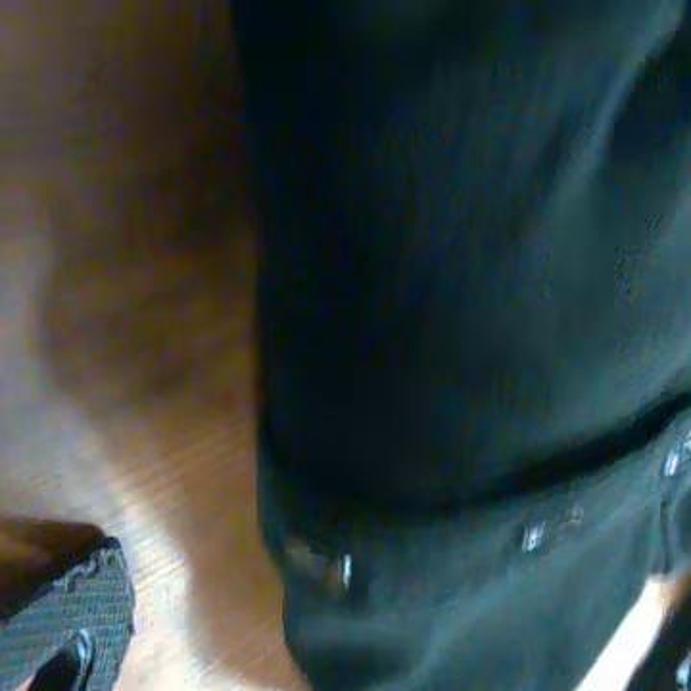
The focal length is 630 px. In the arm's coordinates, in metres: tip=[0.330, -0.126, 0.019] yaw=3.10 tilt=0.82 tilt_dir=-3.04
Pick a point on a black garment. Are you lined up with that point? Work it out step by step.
Black garment: pixel (548, 252)
Spot straight below the gripper: (416, 561)
Offset right in the image ≈ 0.018 m
Offset up in the image ≈ 0.047 m
Image right, in the arm's axes = (cos(yaw), sin(yaw)) = (cos(3.10), sin(3.10)) = (-0.999, 0.042)
Image up, in the arm's axes = (-sin(yaw), cos(yaw)) = (-0.042, -0.999)
Move = offset right * image right + offset up * image up = 0.018 * (-0.999, 0.042) + 0.047 * (-0.042, -0.999) = (-0.020, -0.046) m
Goal = tip + move = (0.330, -0.126) + (-0.020, -0.046) = (0.310, -0.172) m
Length of the move = sqrt((-0.020)^2 + (-0.046)^2) = 0.050 m
Lined up (within 0.02 m)? 0.050 >= 0.02, so no
